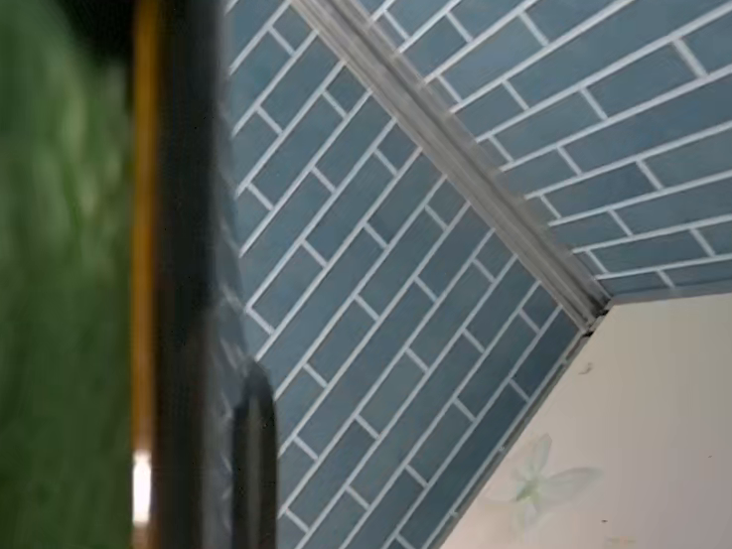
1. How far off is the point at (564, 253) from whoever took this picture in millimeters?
831 mm.
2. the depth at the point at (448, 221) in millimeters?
790 mm.
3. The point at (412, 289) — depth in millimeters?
766 mm.
